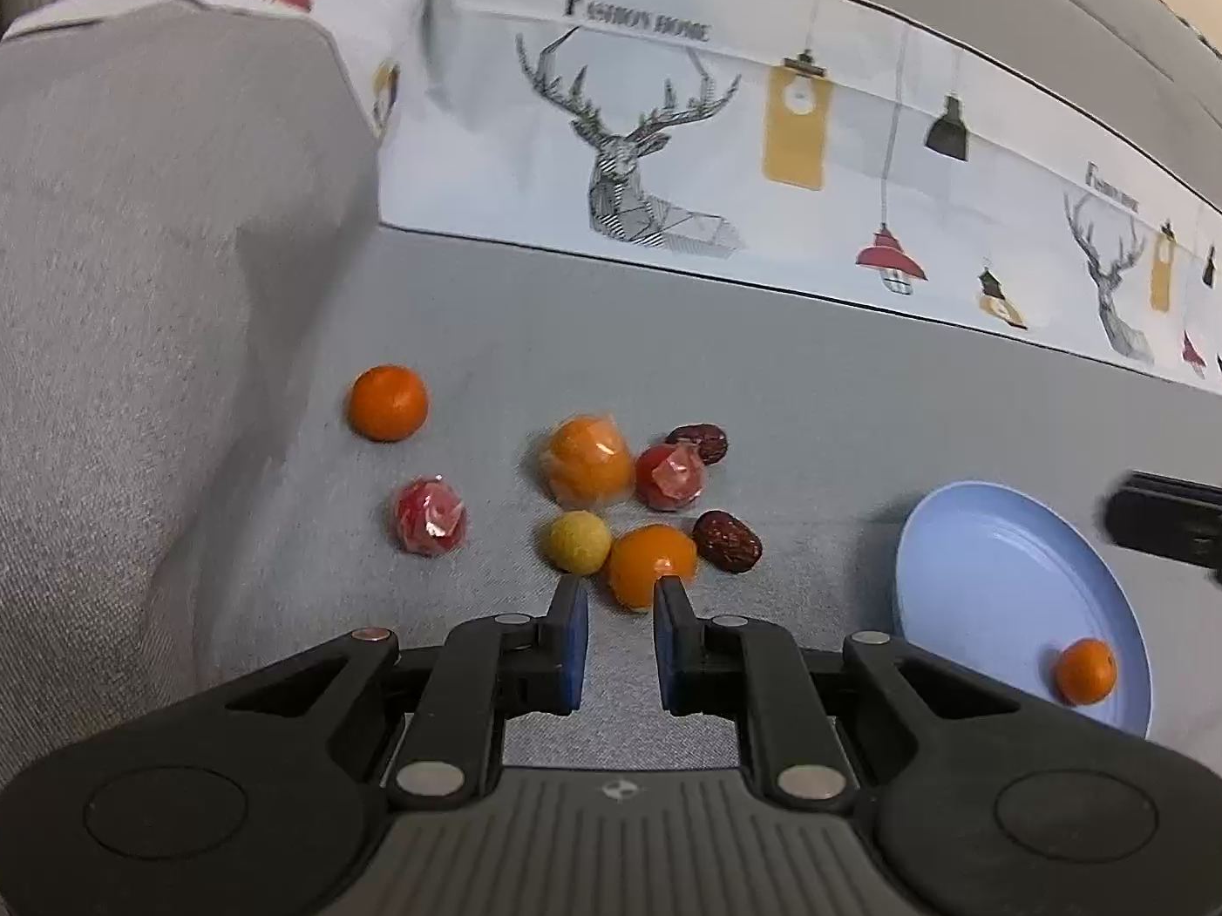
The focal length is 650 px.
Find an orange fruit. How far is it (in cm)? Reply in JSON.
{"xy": [390, 403], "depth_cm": 28.6}
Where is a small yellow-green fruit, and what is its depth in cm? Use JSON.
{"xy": [579, 537], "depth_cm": 26.6}
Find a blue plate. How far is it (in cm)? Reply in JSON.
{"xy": [1000, 584], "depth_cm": 32.6}
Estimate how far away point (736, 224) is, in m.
0.511
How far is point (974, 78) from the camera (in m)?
0.523
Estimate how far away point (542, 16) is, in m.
0.445
